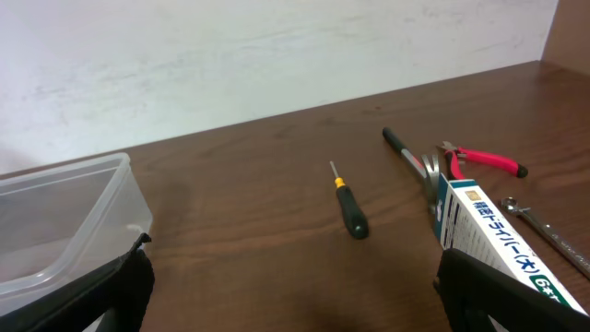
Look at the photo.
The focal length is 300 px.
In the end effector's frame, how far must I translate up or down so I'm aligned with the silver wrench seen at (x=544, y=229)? 9.6cm down
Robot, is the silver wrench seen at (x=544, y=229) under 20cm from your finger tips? no
